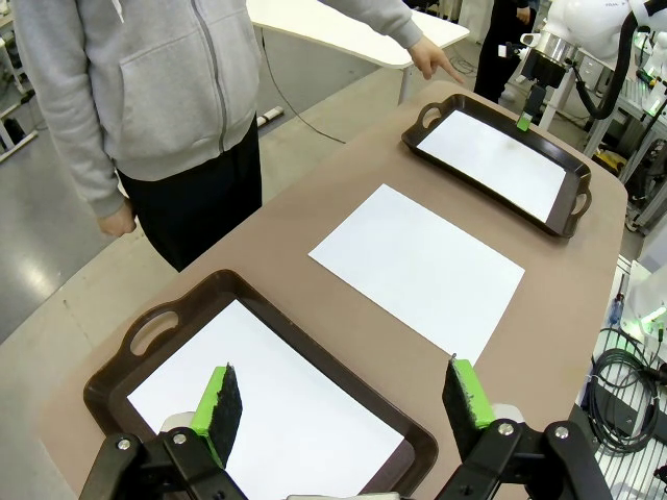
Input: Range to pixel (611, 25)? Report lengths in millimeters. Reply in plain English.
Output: The z-distance from the camera to pixel (611, 25) is 438 mm.
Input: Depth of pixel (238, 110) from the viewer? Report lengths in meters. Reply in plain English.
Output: The range from the camera to pixel (238, 110) is 0.628 m.
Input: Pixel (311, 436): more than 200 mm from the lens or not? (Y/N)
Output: Y
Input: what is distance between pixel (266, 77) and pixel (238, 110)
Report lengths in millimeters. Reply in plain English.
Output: The direct distance between pixel (266, 77) and pixel (238, 110) works out to 2037 mm.
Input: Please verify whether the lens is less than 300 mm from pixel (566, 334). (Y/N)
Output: N
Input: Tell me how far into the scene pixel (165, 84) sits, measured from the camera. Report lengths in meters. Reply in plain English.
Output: Along the camera's viewing axis, pixel (165, 84) is 0.494 m out.
